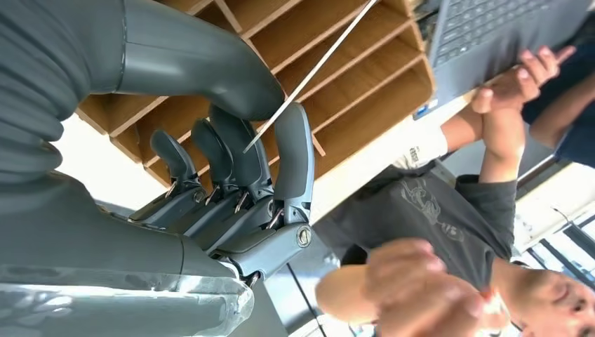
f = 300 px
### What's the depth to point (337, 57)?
Somewhere near 21.9 cm.

